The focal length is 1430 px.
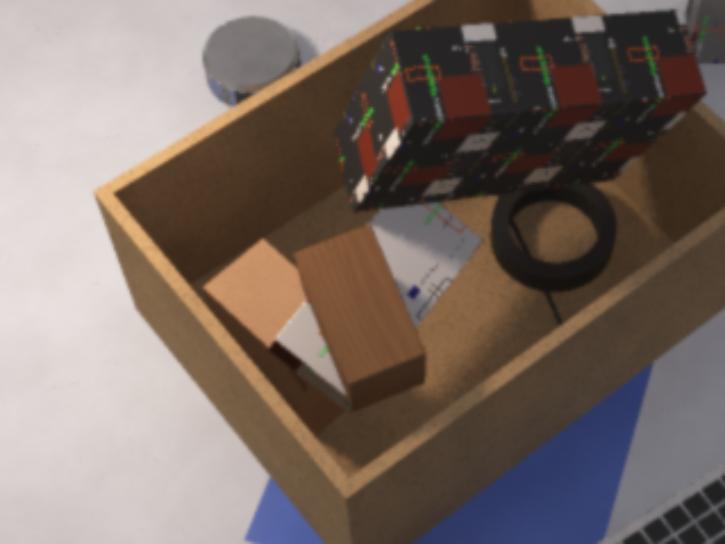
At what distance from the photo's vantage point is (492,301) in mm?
1171

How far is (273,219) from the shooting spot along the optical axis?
1.201m

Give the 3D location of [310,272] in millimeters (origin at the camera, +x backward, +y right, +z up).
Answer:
(-941, -34, 0)

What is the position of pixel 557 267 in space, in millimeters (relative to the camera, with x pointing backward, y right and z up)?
(-1154, 159, 4)

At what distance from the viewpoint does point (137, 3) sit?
1352mm

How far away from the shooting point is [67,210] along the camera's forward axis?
1236mm

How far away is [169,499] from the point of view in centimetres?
109.6

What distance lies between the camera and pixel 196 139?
41.67 inches

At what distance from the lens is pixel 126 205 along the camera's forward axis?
41.66 inches

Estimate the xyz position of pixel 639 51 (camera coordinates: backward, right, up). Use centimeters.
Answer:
(-95.5, 18.6, 14.8)

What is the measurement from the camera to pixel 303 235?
1211mm

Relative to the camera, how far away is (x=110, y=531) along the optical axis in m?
1.085
